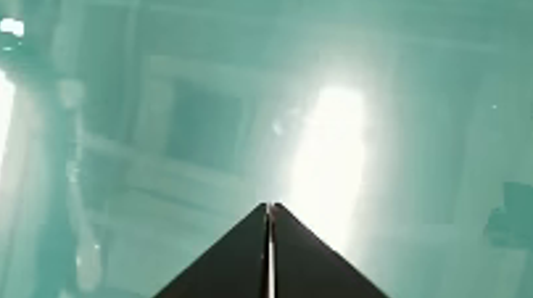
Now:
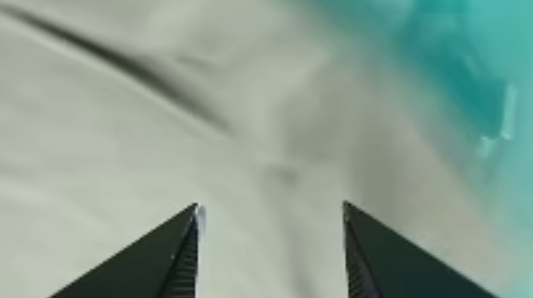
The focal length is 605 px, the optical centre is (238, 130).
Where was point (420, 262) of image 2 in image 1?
on the gripper
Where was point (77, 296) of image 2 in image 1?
on the gripper
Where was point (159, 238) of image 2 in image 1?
on the gripper
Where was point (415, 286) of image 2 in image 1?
on the gripper
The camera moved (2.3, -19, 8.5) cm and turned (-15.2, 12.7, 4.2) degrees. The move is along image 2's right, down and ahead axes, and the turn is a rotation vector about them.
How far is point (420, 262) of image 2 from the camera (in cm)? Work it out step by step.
In image 1: it moves with the camera, so can't triangulate
Depth ≈ 12.4 cm
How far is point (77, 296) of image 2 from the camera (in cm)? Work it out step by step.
In image 1: it moves with the camera, so can't triangulate
Depth ≈ 11.2 cm
